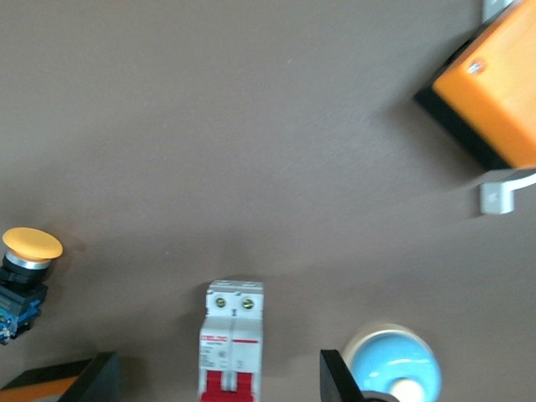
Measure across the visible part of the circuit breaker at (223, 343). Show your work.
True size ≈ 3.7 cm
Edge pixels: (198, 343), (262, 345)
Size in the image = √((262 − 198)² + (345 − 343)²) = 64 px
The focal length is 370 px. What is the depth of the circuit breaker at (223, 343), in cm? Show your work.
Distance from the camera = focal length × true size / size in the image = 370 × 3.7 / 64 = 21.4 cm
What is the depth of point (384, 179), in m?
0.261
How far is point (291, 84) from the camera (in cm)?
25.9
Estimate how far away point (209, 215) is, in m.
0.271
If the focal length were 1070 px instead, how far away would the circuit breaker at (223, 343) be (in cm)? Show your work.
Distance from the camera = focal length × true size / size in the image = 1070 × 3.7 / 64 = 61.9 cm
